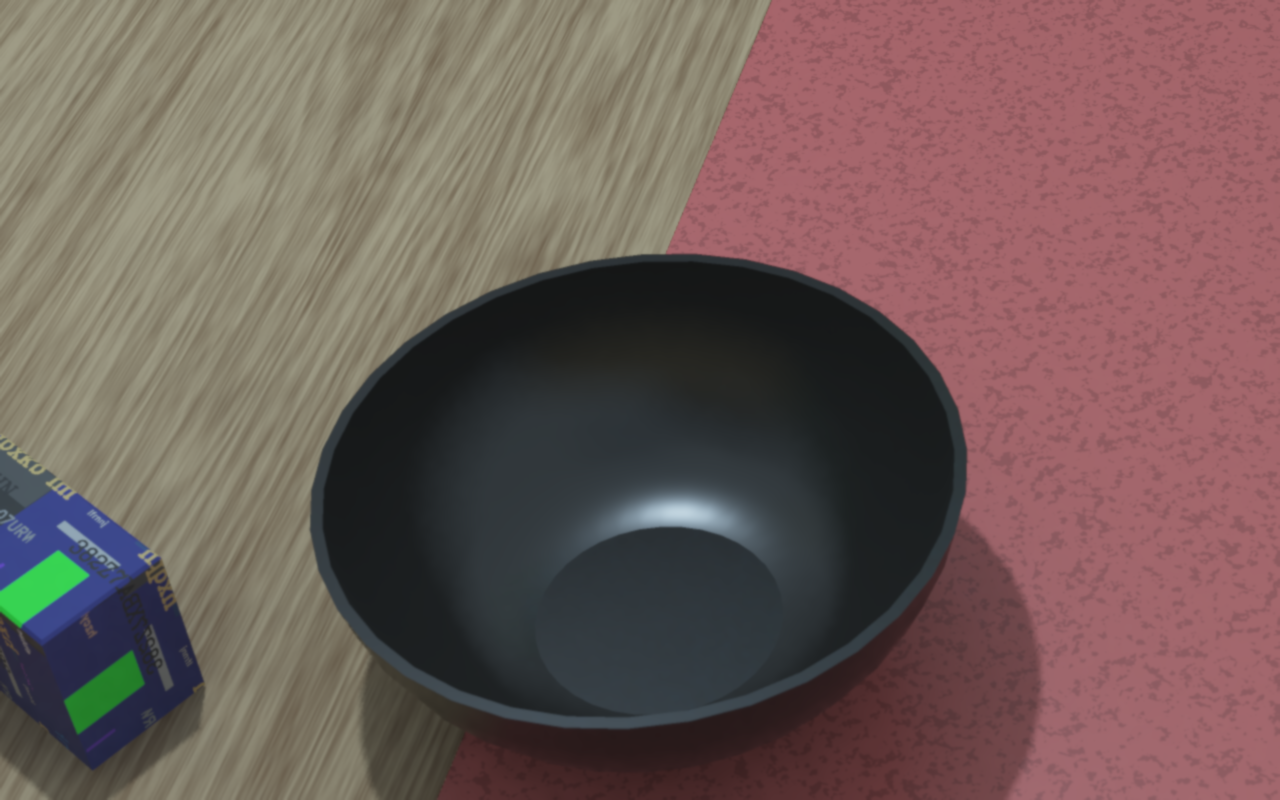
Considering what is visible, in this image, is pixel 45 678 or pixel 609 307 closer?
pixel 45 678

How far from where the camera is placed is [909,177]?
771 millimetres

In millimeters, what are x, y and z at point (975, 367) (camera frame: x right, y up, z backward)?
(91, 9, -709)

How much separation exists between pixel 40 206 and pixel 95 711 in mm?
227

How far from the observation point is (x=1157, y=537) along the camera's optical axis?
2.158 feet

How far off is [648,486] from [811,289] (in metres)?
0.069

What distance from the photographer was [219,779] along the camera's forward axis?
634mm

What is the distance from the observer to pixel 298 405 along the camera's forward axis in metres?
0.727

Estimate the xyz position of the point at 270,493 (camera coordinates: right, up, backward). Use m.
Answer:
(-0.100, -0.025, -0.703)

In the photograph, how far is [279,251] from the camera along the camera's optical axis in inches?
30.58

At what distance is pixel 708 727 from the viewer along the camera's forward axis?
1.847 feet

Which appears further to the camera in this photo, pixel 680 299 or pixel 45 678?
pixel 680 299

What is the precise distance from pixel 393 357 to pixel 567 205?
0.140 metres

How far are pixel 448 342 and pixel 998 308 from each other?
162 millimetres

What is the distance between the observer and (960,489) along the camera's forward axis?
0.598m

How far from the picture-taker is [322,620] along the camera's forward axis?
668mm

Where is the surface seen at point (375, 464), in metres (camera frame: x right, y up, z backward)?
(-0.066, -0.016, -0.647)

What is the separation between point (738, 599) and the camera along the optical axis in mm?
652

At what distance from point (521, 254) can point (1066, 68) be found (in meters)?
0.179

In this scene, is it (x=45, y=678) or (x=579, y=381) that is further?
(x=579, y=381)

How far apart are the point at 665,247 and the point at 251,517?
0.148 metres
